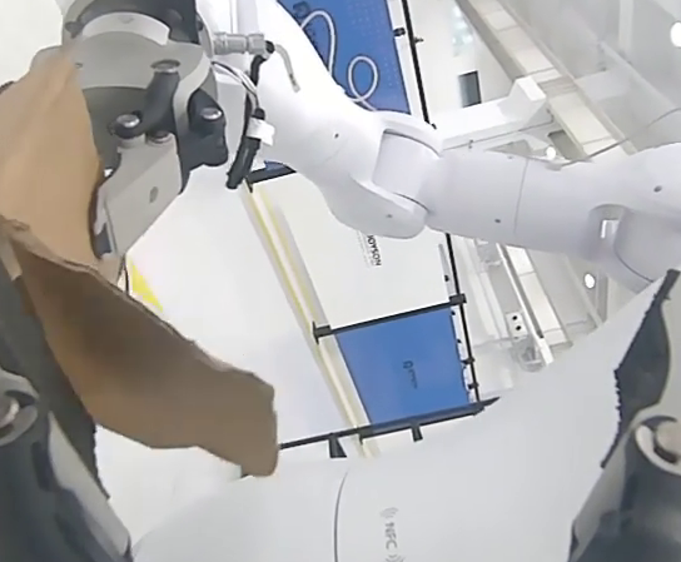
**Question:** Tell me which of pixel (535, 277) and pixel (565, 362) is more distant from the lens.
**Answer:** pixel (535, 277)

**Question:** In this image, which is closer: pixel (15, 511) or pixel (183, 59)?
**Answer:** pixel (15, 511)

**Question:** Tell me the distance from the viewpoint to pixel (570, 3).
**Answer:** 615.9cm

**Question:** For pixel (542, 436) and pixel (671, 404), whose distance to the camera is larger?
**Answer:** pixel (542, 436)

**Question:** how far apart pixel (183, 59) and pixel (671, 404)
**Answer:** 22.4cm

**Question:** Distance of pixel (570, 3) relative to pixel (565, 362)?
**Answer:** 687.3cm

